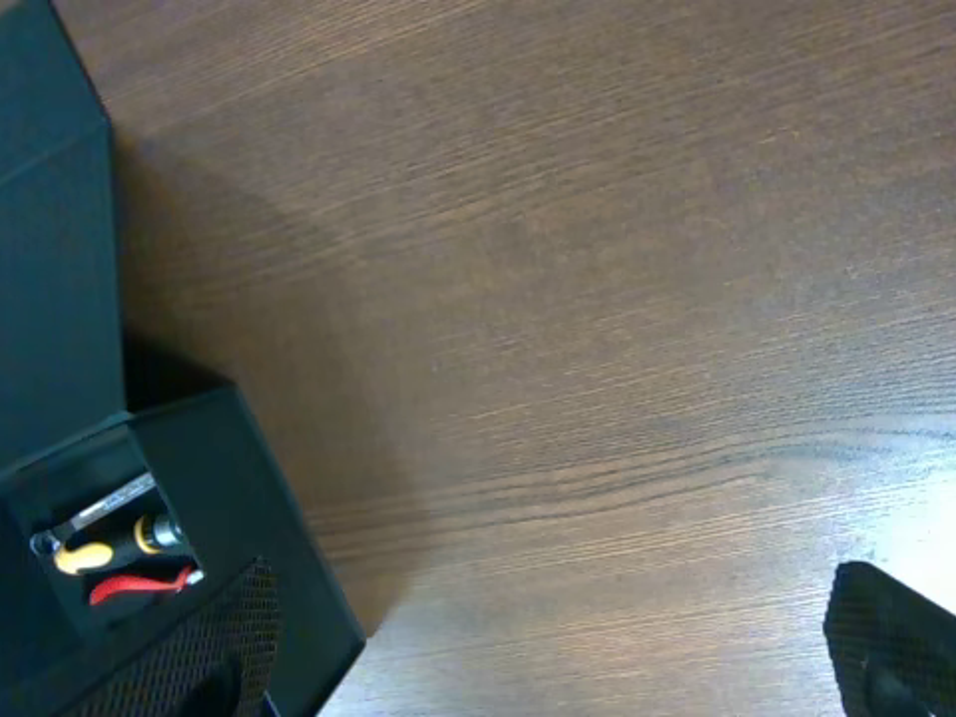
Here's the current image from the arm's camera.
**Question:** Where would you grab the lid @ (20, 291), its right or left side, to pull it out toward the nearest side edge of the image?
**Answer:** left

**Question:** If you crop this photo a little at a time from the top edge, which of the screwdriver @ (112, 550) or the lid @ (20, 291) gets cut off first?
**Answer:** the lid

**Question:** Assuming grippers parked at each side edge of the image and the closer one picks things up, will the right gripper pick up the lid @ (20, 291)?
**Answer:** no

**Question:** Using top-left origin pixel coordinates, which of the screwdriver @ (112, 550) or the lid @ (20, 291) has the minimum vertical coordinate?
**Answer:** the lid

